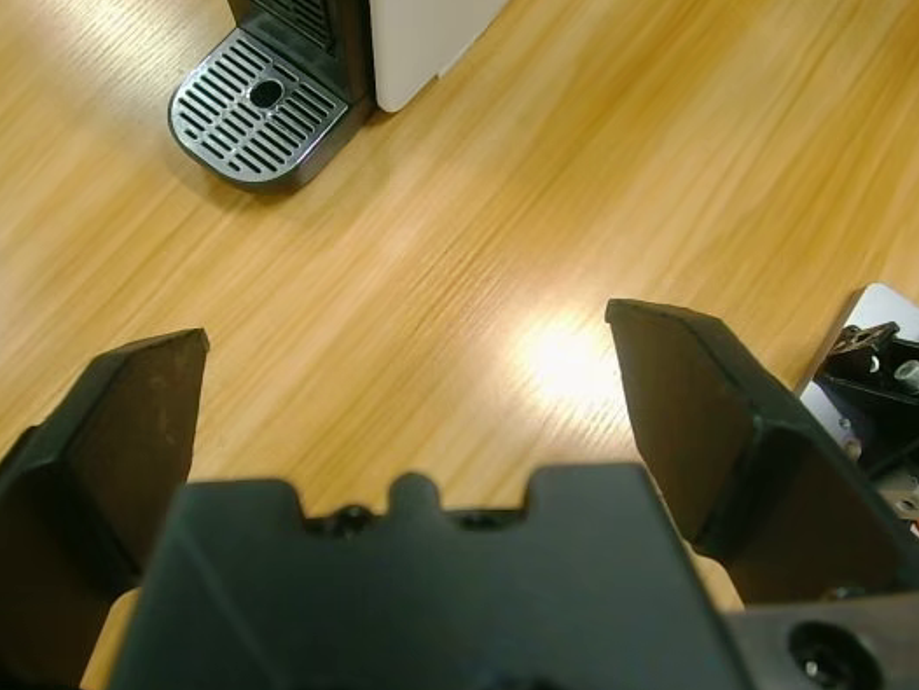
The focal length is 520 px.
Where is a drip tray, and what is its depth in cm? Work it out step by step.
Location: (252, 116)
Edge pixels: (218, 171), (292, 66)
Size in the image = sqrt((292 - 218)^2 + (171 - 66)^2) = 128 px
Physical size: about 7.4 cm
Distance from the camera = focal length * physical size / size in the image = 520 * 7.4 / 128 = 30.1 cm
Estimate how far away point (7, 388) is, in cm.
27.5
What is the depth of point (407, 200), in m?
0.300
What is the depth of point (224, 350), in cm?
28.1
